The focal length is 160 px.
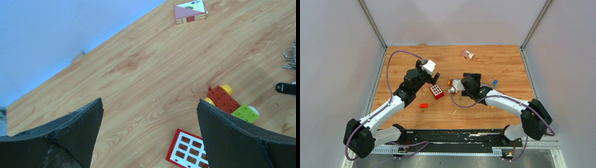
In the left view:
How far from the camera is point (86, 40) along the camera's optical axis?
21.73 inches

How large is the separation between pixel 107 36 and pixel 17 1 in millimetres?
248

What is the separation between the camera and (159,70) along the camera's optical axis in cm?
44.3

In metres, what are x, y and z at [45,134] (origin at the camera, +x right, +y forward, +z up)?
(-0.044, 0.070, -0.021)

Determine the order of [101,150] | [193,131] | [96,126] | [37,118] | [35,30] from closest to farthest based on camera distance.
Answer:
[96,126] < [193,131] < [101,150] < [35,30] < [37,118]

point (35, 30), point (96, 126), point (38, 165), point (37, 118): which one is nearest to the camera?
point (38, 165)

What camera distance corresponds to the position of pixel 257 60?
37.2cm

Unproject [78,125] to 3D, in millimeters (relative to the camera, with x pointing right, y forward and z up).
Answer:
(-41, 98, -25)

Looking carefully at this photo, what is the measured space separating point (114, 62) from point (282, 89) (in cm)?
42.7

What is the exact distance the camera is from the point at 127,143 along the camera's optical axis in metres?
0.376

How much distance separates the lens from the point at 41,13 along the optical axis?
0.435m

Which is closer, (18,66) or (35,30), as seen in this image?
(35,30)

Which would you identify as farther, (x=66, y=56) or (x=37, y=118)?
(x=66, y=56)

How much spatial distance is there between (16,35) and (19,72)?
12.9cm

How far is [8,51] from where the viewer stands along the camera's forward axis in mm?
462

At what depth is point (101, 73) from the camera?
0.502 meters

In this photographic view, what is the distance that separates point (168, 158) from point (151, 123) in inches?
3.75

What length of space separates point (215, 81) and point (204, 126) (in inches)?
11.04

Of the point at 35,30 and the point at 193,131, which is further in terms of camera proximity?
the point at 35,30

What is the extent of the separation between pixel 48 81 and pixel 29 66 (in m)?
0.073

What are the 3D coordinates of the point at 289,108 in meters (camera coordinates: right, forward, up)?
(0.274, 0.307, -0.048)

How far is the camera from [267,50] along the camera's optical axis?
37.5 centimetres

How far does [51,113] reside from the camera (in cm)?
48.8
